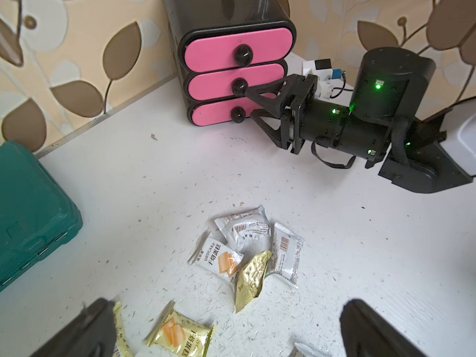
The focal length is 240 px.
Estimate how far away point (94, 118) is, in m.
0.51
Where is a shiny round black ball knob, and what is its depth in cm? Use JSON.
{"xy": [242, 53], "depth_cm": 38.1}
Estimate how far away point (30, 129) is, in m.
0.43
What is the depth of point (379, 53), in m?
0.26
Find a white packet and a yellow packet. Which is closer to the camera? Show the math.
White packet: pixel (286, 245), depth ~ 35.9 cm
Yellow packet: pixel (180, 334), depth ~ 29.6 cm
Depths: 29.6 < 35.9
Closer: yellow packet
